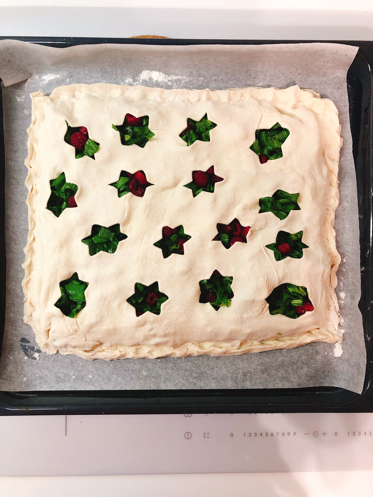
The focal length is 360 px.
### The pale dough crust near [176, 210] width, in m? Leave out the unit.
0.324

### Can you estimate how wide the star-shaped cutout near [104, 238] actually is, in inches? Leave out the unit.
1.6

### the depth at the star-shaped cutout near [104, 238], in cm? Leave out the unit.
35.9

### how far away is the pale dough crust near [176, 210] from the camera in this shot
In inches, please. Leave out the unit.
14.3

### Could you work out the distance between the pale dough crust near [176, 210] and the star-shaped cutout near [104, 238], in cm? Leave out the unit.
7.9

